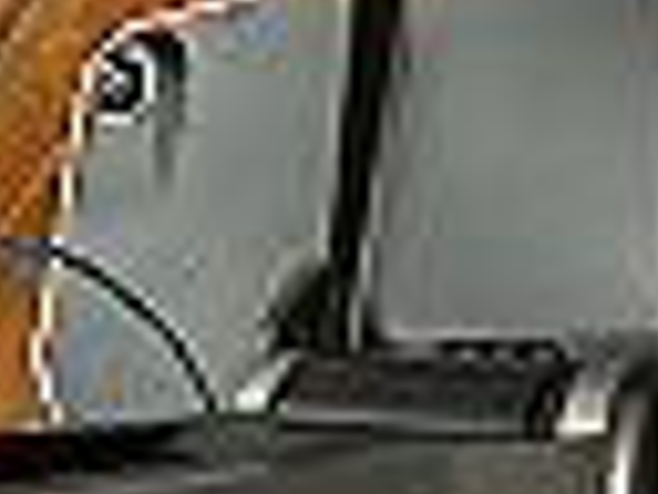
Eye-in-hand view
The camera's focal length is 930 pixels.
Operator: depth of the spot at pixel (344,118)
Measure in cm. Format: JSON
Robot: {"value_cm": 54.8}
Operator: depth of the spot at pixel (478,283)
Measure in cm. Format: JSON
Robot: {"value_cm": 51.1}
Operator: What's the depth of the spot at pixel (498,66) in this frame? Measure in cm. Format: JSON
Robot: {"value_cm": 54.3}
Operator: Please identify which of the spot at pixel (303,375) and the spot at pixel (406,334) is nearest the camera. Format: JSON
Robot: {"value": "spot at pixel (303,375)"}
